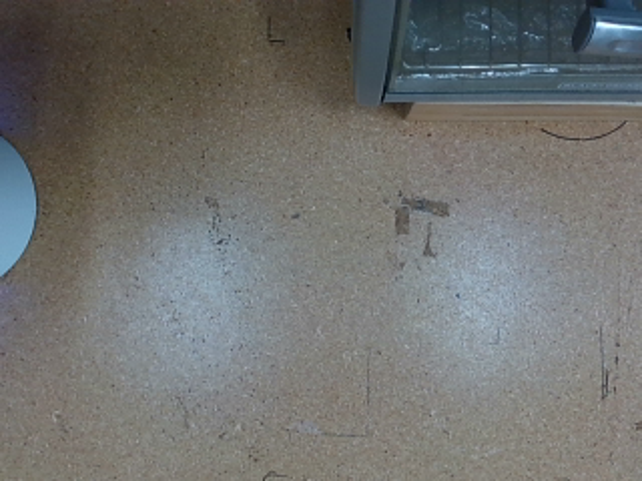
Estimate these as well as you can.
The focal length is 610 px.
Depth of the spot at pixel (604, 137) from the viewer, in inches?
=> 20.1 inches
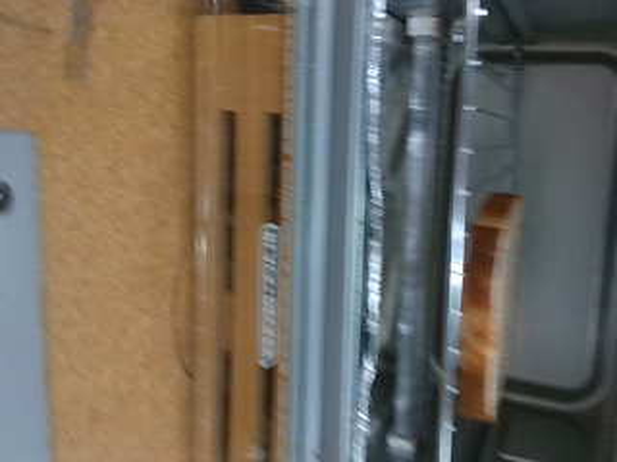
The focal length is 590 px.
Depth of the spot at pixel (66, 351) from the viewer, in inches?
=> 9.2 inches
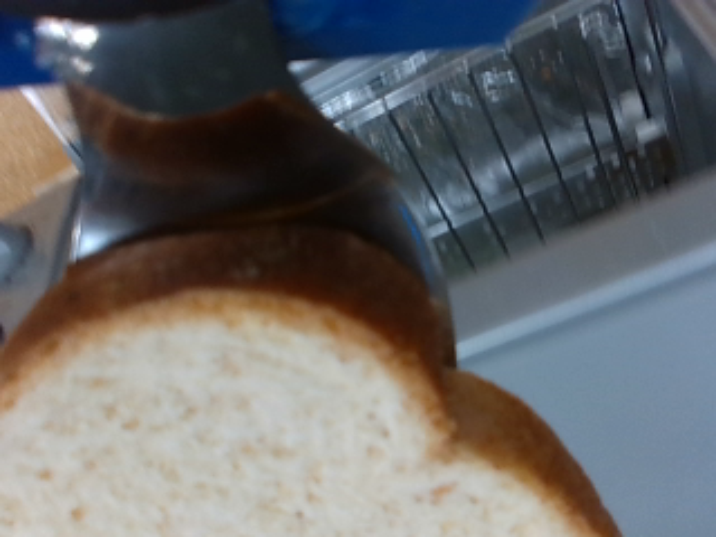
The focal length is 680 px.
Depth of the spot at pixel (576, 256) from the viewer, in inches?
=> 8.3 inches
